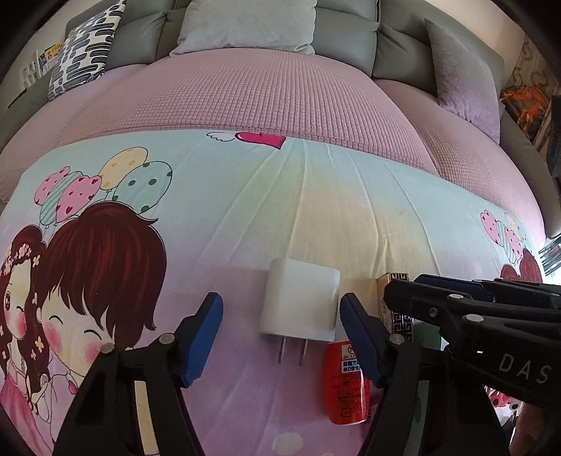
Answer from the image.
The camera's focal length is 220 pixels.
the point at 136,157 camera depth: 17.1 cm
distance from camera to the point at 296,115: 24.7 cm
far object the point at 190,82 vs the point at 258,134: The point at 190,82
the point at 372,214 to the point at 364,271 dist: 5.4 cm
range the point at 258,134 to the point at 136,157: 13.2 cm
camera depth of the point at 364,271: 14.5 cm
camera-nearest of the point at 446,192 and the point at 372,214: The point at 372,214
